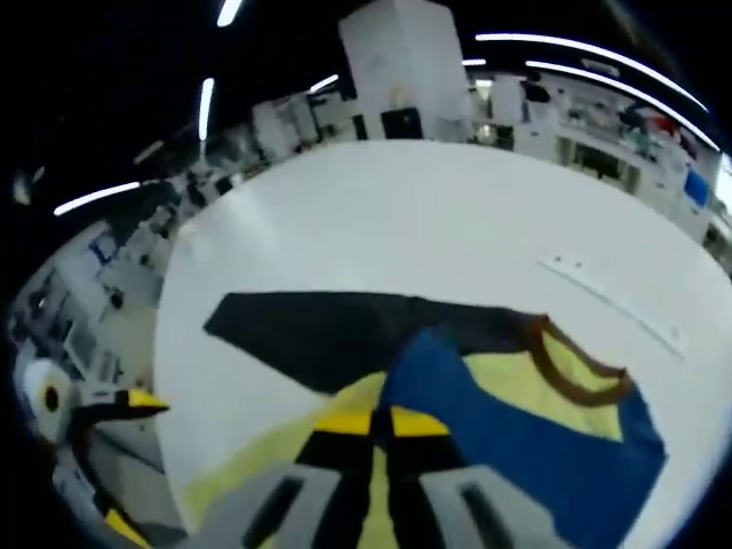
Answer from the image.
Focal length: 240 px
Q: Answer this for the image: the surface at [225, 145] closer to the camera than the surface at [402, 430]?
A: No.
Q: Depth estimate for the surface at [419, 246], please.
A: 35.1 centimeters.
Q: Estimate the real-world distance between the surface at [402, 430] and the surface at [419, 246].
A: 30.0 centimeters.
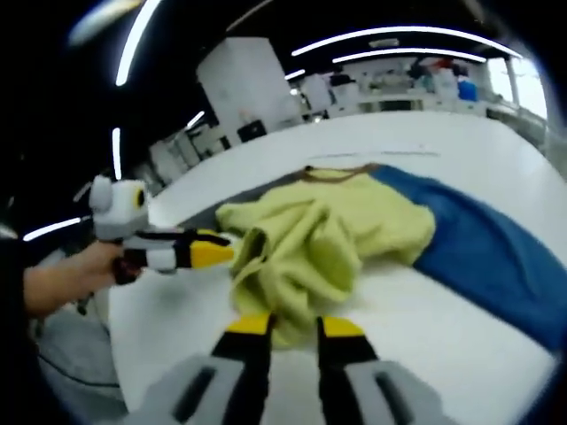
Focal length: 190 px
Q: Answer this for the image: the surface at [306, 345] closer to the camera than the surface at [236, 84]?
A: Yes.
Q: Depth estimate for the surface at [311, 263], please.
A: 12.0 centimeters.
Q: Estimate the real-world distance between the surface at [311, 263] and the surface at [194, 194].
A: 62.6 centimeters.
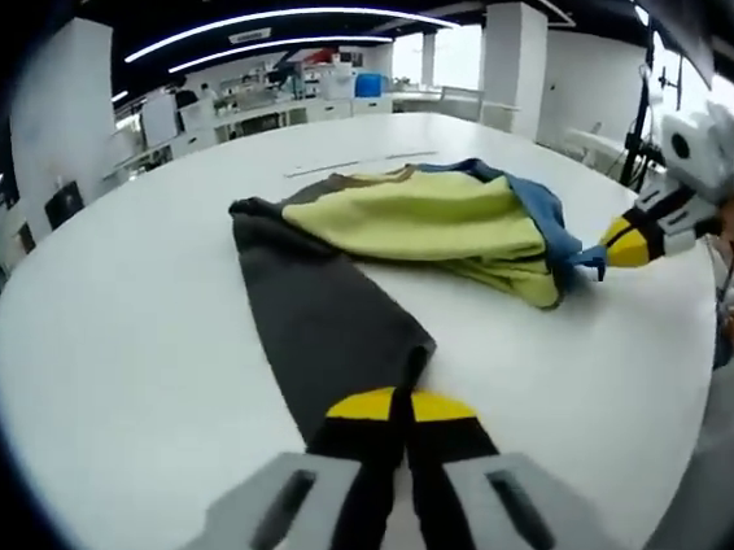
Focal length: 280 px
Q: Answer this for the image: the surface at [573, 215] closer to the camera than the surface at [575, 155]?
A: Yes.
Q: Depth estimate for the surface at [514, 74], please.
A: 284.3 centimeters.
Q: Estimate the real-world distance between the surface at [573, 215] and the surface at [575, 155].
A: 298.6 centimeters.
